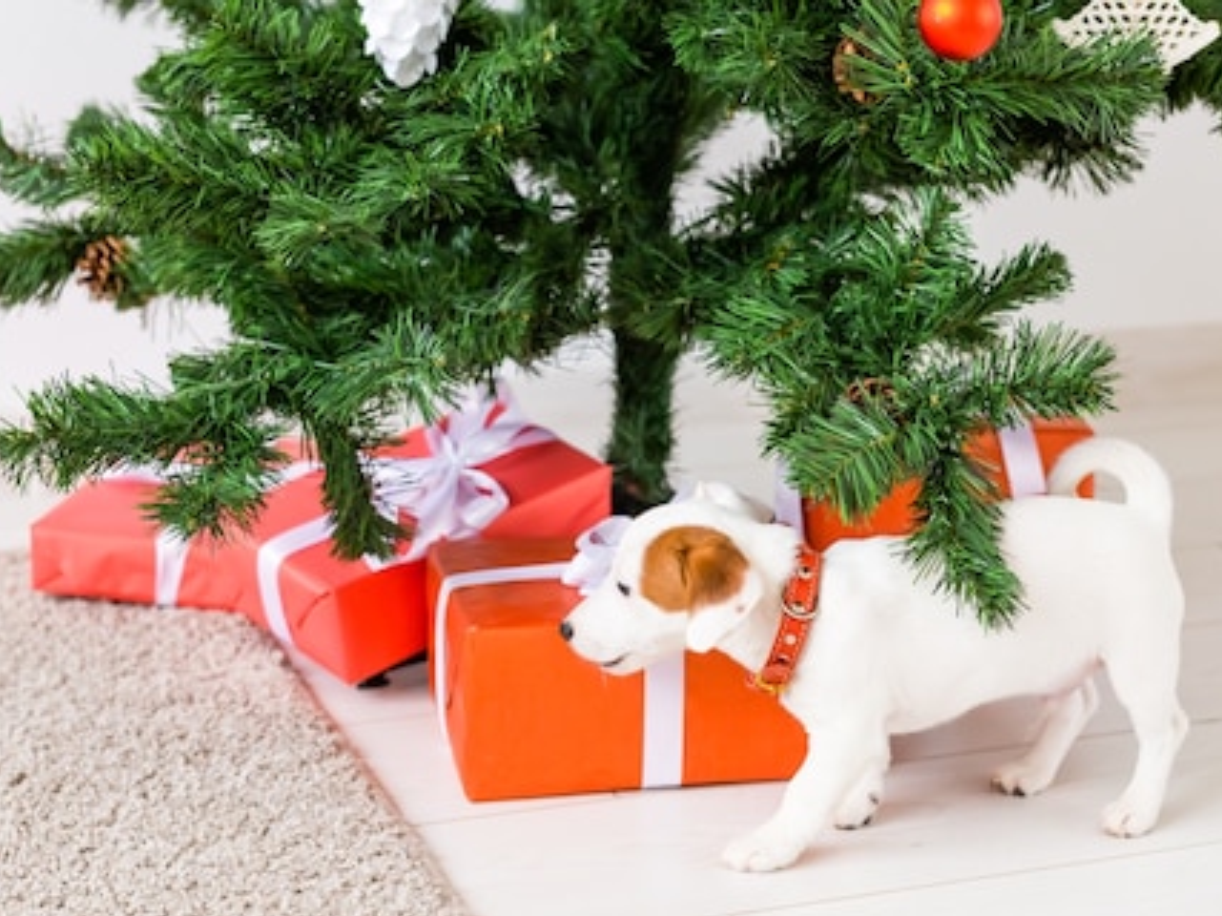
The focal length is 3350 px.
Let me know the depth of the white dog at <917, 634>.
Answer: 2.04m
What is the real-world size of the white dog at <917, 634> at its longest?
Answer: 0.37m
